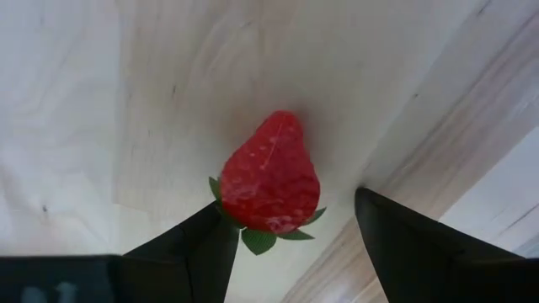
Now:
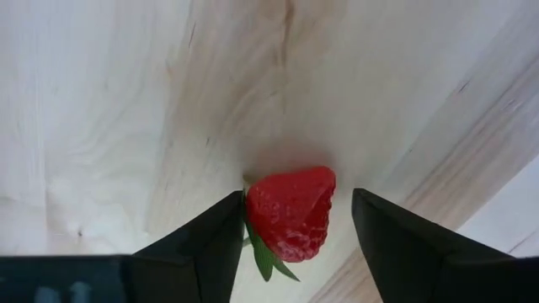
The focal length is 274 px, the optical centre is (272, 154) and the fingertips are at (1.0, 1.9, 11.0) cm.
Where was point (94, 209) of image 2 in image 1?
[55, 180]
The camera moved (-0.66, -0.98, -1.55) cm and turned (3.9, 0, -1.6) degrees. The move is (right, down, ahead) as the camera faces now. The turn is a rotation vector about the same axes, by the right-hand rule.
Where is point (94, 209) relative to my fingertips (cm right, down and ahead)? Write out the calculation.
In image 1: (55, 180)
Lens distortion: small
Without the rotation = (55, 180) rotated by (-3.9, 0, 1.6) degrees = (52, 193)
Disparity in x = 52 - 94 = -42 px
Pixels from centre = 52 - 272 = -220 px
Depth = (focal length * move right - pixels from centre * move ahead) / disparity = (274 * (-0.66) - (-220) * (-1.55)) / (-42) = (-180.84 - 341) / (-42) = -521.84 / (-42) = 12.4 cm
Right of the camera = (x - centre x) * depth / focal length = (94 - 272) * 12.4 / 274 = -8.1 cm
Down from the camera = (y - centre y) * depth / focal length = (209 - 154) * 12.4 / 274 = 2.5 cm
Offset = (right, down, depth) - fingertips = (-8.1, 2.5, 12.4) - (1.0, 1.9, 11.0) = (-9.1, 0.6, 1.4) cm
Between the fingers? no
